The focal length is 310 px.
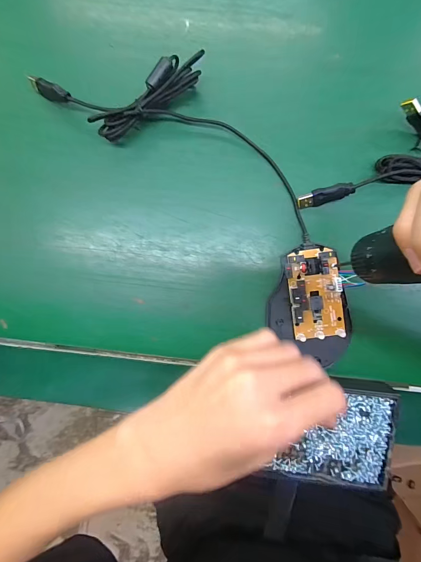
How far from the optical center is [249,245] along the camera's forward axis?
0.287 m

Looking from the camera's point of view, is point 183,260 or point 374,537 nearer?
point 183,260

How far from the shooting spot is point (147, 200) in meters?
0.288

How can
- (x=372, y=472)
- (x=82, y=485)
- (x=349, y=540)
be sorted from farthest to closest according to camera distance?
(x=349, y=540) > (x=372, y=472) > (x=82, y=485)

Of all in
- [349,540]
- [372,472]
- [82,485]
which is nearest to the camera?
[82,485]

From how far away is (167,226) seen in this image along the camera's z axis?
0.948ft

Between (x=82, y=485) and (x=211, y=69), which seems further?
(x=211, y=69)

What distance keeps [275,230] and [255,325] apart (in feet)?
0.295

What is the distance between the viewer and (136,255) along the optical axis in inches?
11.39

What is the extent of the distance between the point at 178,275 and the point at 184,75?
0.574 feet

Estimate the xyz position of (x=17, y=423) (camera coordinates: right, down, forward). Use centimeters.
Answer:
(-64.5, 47.4, 102.9)

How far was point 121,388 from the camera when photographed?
28.7cm

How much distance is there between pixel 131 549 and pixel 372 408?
1210 millimetres

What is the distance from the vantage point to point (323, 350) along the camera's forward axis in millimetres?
284

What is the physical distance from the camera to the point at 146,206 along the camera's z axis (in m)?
0.288

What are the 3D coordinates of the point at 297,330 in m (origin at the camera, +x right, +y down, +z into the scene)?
(0.080, 0.045, 0.281)

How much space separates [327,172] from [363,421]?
0.223 meters

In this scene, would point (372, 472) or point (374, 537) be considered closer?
point (372, 472)

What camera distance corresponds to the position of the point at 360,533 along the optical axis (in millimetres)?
364

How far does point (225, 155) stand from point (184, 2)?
0.146 metres

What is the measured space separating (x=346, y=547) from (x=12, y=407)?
1.054m

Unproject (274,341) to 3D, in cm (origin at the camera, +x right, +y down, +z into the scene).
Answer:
(4.5, 4.3, 21.6)

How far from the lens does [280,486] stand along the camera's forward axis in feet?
1.208
